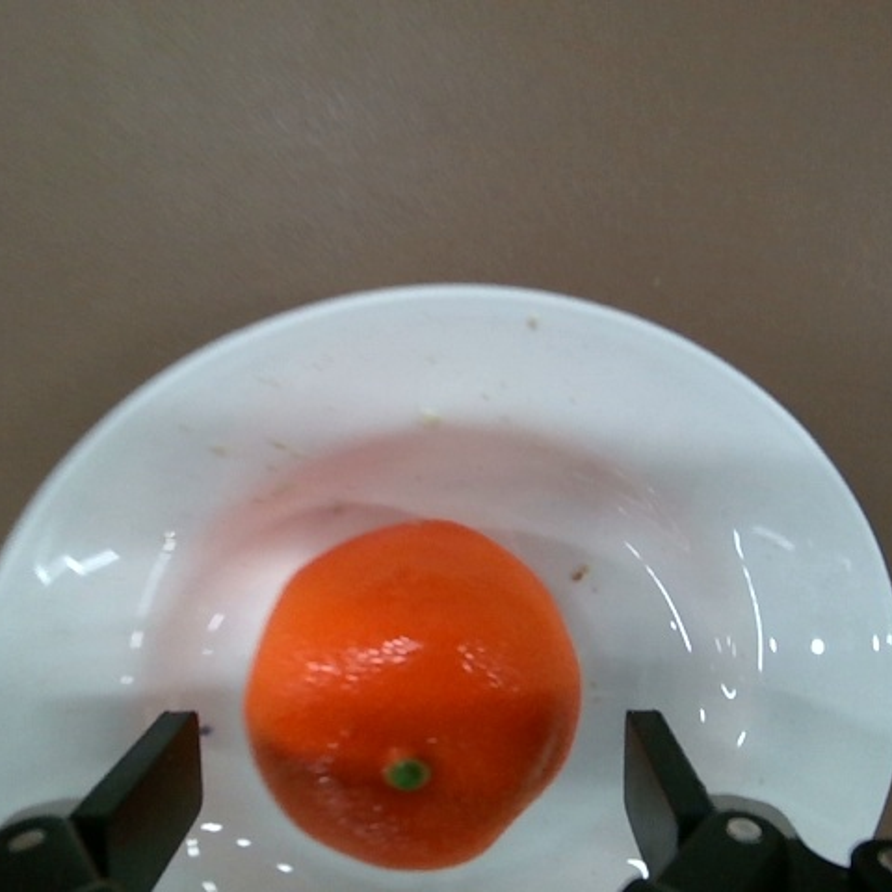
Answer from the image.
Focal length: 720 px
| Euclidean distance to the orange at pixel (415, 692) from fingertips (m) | 0.03 |
